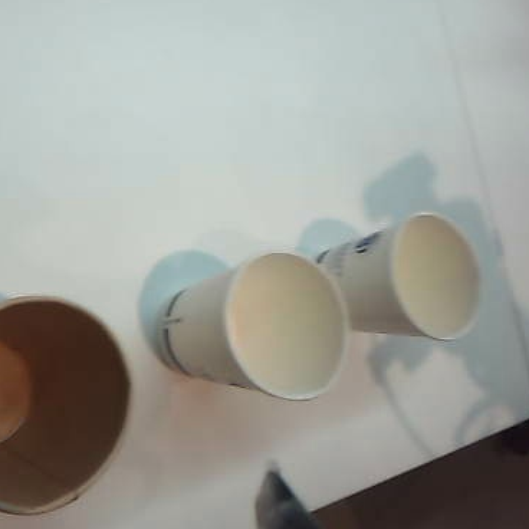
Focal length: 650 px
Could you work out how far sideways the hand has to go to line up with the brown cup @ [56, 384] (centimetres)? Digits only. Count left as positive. 4.5
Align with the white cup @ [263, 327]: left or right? right
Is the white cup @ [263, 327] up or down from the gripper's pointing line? down
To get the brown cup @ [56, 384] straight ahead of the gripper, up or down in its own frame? down
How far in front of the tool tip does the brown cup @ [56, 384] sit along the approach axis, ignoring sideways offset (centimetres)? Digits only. 17.0
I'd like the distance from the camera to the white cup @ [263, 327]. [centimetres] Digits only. 32.2
